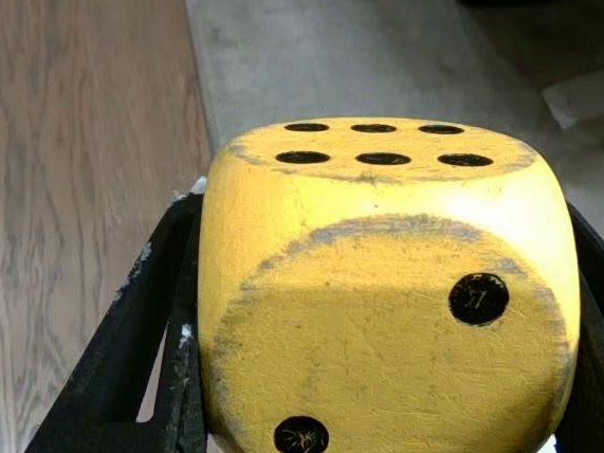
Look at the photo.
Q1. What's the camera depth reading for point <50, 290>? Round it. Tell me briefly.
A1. Point <50, 290> sits 34in from the camera.

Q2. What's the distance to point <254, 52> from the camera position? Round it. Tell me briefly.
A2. Seen from the camera, point <254, 52> lies at a depth of 42in.

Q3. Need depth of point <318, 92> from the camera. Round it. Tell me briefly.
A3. Seen from the camera, point <318, 92> lies at a depth of 42in.

